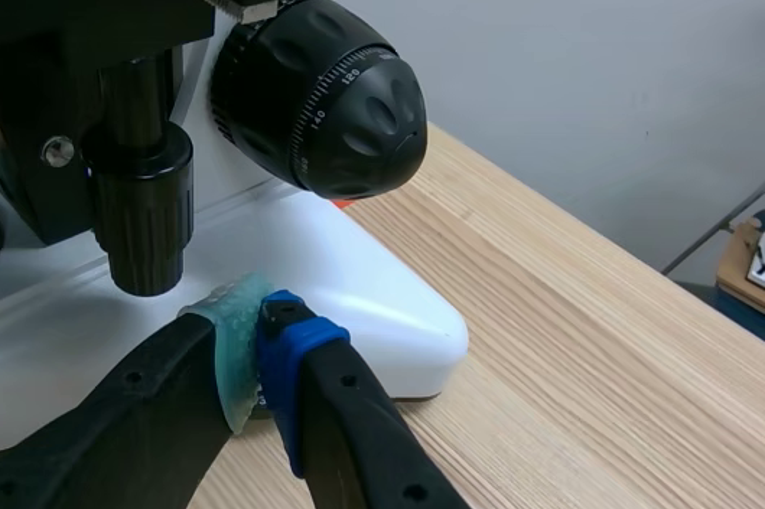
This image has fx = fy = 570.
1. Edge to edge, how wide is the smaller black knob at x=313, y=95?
About 0.07 m
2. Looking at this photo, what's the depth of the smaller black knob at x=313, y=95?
About 0.16 m
